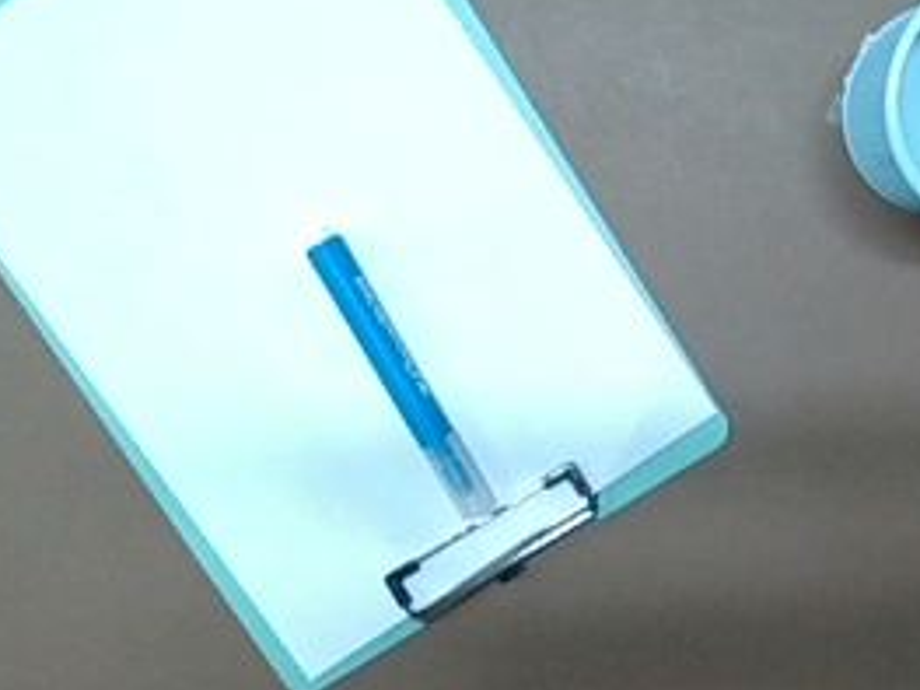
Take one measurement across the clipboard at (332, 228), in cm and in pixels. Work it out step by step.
Actual size ≈ 22.2 cm
Edge pixels: (84, 394), (526, 99)
Size in pixels = √((526 - 84)² + (394 - 99)²) = 531 px
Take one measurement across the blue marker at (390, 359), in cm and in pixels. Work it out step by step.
Actual size ≈ 12.9 cm
Edge pixels: (323, 244), (483, 515)
Size in pixels = √((483 - 323)² + (515 - 244)²) = 315 px
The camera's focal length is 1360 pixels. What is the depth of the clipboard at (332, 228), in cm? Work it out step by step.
Distance = focal length × actual size / size in pixels = 1360 × 22.2 / 531 = 56.9 cm
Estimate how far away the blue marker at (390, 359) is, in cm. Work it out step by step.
Distance = focal length × actual size / size in pixels = 1360 × 12.9 / 315 = 55.7 cm
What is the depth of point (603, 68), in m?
0.539
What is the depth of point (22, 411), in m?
0.571
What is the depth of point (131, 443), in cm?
57.1
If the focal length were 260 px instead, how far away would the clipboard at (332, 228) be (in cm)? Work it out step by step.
Distance = focal length × actual size / size in pixels = 260 × 22.2 / 531 = 10.9 cm
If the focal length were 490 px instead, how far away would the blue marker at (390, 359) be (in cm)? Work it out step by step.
Distance = focal length × actual size / size in pixels = 490 × 12.9 / 315 = 20.1 cm
